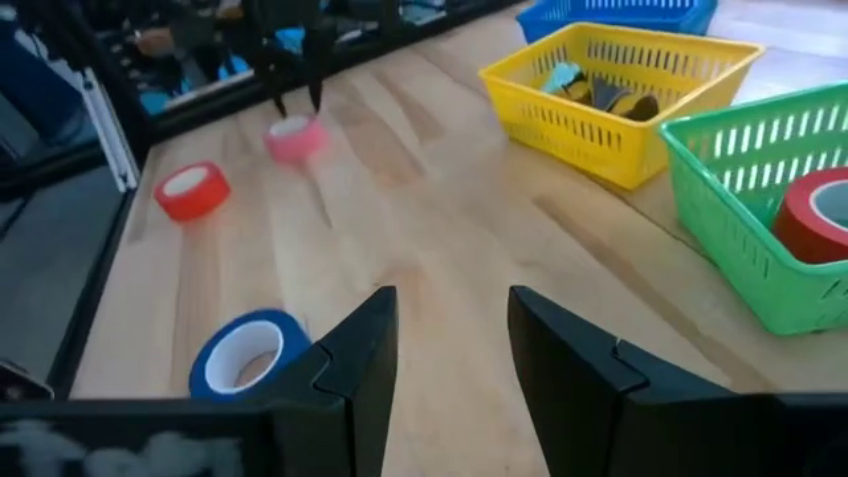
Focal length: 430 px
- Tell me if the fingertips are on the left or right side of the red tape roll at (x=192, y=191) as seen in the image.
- right
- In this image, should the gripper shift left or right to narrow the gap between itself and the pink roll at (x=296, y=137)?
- left
